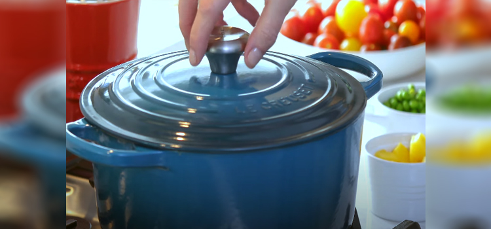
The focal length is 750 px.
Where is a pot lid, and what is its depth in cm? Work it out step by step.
Pixel: (222, 99)
Opposite edges: (80, 101), (365, 97)
Apparent size = sqrt((365 - 80)^2 + (101 - 97)^2) = 285 px
Physical size ≈ 23.8 cm
Depth = focal length * physical size / apparent size = 750 * 23.8 / 285 = 62.6 cm
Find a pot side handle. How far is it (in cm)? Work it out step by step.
Pixel: (108, 147)
Opposite edges: (66, 134), (164, 165)
Apparent size = sqrt((164 - 66)^2 + (165 - 134)^2) = 103 px
Physical size ≈ 8.2 cm
Depth = focal length * physical size / apparent size = 750 * 8.2 / 103 = 59.7 cm
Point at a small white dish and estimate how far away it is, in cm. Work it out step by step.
Pixel: (396, 182)
Opposite edges: (382, 135), (406, 219)
Apparent size = sqrt((406 - 382)^2 + (219 - 135)^2) = 87 px
Physical size ≈ 8.9 cm
Depth = focal length * physical size / apparent size = 750 * 8.9 / 87 = 76.7 cm
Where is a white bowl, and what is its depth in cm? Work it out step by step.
Pixel: (378, 58)
Opposite edges: (273, 45), (424, 63)
Apparent size = sqrt((424 - 273)^2 + (63 - 45)^2) = 152 px
Physical size ≈ 21.8 cm
Depth = focal length * physical size / apparent size = 750 * 21.8 / 152 = 107.6 cm
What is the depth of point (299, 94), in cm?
63.7
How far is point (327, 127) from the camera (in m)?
0.606
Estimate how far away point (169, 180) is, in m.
0.598
